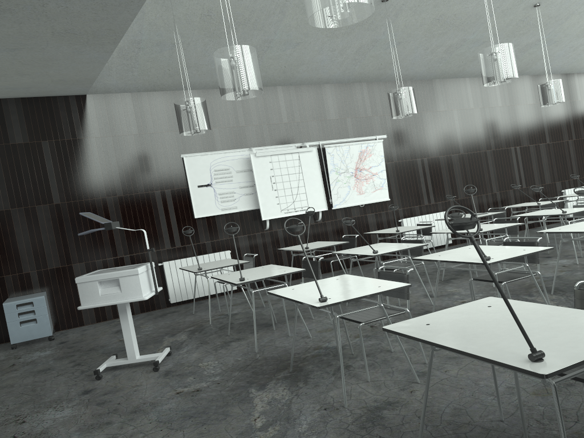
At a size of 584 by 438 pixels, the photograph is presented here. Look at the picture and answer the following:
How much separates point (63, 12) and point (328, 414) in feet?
9.23

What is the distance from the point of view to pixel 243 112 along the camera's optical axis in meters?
8.23

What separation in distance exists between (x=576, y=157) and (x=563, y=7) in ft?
13.1

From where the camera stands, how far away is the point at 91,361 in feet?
16.9

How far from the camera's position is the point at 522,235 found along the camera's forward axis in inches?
386

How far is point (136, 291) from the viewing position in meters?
4.40

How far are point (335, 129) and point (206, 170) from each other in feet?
8.14

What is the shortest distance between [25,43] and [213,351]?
303 centimetres

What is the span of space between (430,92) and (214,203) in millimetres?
4866

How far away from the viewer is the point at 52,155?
7.04 meters

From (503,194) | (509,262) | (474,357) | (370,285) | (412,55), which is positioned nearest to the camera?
(474,357)

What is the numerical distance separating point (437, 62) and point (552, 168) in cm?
395

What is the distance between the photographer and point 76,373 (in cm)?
478

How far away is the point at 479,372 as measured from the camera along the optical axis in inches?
133

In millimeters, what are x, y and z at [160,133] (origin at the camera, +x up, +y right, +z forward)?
(1292, -1992, 7664)

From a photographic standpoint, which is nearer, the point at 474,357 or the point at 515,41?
the point at 474,357

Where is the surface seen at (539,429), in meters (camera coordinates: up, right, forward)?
(-1.06, 1.25, 2.55)

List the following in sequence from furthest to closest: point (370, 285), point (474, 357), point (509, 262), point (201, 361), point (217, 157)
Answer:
1. point (217, 157)
2. point (201, 361)
3. point (509, 262)
4. point (370, 285)
5. point (474, 357)

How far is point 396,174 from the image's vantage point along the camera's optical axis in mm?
9370

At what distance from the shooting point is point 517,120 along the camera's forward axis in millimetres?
10699

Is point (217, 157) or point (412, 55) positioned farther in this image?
point (412, 55)

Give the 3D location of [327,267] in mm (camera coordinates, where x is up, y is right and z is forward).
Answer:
(-840, 604, 8712)
